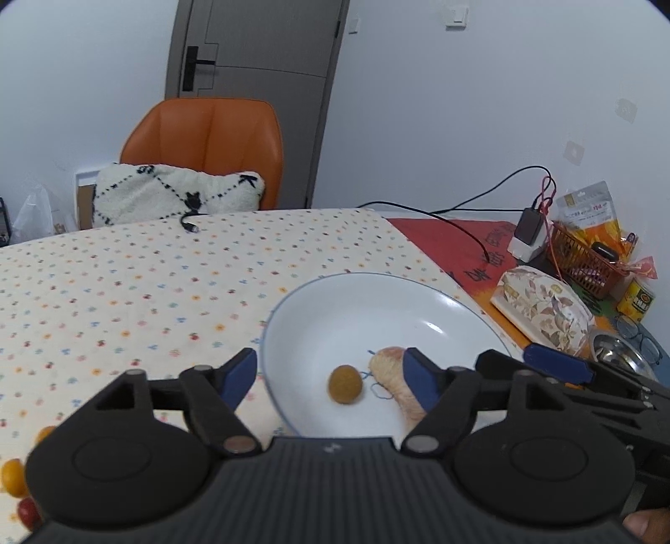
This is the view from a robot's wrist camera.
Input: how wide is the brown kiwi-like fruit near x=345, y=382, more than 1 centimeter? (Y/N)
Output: Y.
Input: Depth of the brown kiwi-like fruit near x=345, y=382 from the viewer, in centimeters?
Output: 20.5 centimeters.
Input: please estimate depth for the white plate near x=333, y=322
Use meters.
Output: 0.266 meters.
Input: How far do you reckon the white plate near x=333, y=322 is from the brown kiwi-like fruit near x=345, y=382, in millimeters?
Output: 70 millimeters.
